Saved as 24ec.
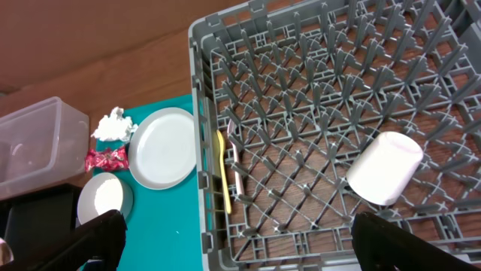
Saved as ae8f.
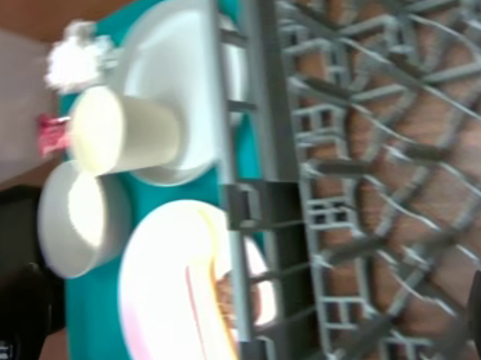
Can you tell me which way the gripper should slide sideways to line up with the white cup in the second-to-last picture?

right

